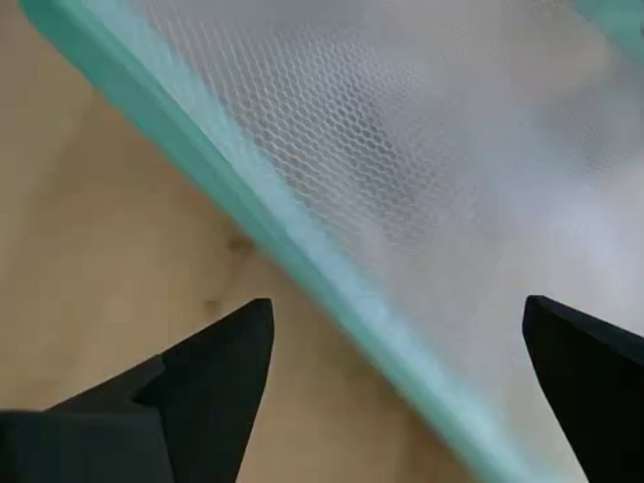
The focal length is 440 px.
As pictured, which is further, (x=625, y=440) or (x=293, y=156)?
(x=293, y=156)

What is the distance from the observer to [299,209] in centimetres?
18.3

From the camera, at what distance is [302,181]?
0.185m

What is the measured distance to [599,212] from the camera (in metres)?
0.197

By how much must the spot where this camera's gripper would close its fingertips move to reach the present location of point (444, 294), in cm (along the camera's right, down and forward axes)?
(3.2, 0.4, 7.4)

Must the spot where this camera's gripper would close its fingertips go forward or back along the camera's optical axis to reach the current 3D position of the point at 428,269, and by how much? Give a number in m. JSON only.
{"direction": "forward", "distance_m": 0.075}

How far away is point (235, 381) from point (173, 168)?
13.0 cm

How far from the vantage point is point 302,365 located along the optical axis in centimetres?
17.5

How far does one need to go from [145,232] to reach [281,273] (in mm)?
57

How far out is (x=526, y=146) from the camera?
0.658 feet

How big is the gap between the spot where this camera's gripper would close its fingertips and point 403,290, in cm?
7.3

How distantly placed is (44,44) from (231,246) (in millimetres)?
120

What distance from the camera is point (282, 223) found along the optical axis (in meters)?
0.181

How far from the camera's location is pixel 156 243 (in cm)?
18.2

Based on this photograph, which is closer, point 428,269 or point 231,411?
point 231,411

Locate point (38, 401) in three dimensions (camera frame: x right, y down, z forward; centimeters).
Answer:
(-10.3, 5.8, 16.7)

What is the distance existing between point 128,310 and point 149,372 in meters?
0.117

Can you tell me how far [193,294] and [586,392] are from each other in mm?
143

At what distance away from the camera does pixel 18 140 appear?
0.188 m

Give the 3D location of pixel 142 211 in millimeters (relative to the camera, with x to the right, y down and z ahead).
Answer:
(-73, -12, 185)

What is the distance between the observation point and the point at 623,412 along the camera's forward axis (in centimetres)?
6.8

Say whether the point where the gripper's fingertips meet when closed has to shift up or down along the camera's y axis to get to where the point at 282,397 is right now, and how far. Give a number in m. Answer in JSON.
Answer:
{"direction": "down", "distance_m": 0.042}

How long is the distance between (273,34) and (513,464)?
0.209m

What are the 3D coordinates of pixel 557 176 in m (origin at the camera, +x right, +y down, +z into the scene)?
(0.113, -0.031, 0.199)

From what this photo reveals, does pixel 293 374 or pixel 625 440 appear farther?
pixel 293 374
